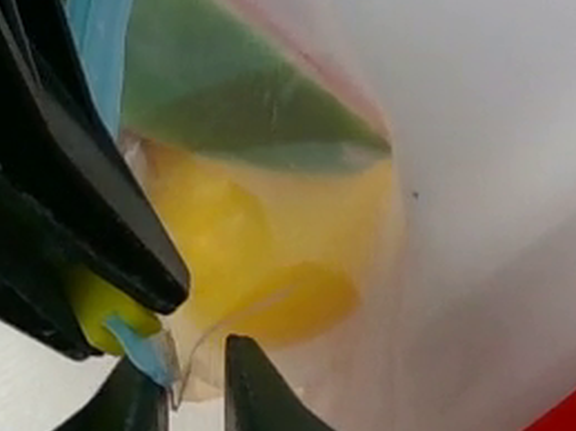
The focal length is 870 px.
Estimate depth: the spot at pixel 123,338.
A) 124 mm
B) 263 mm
A
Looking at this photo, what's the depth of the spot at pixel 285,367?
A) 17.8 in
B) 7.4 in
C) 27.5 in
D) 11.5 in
D
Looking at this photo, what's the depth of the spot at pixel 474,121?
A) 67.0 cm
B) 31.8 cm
B
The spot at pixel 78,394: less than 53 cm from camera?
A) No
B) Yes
B
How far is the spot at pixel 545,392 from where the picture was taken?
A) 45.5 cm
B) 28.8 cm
B
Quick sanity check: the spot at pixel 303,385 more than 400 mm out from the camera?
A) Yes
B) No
B
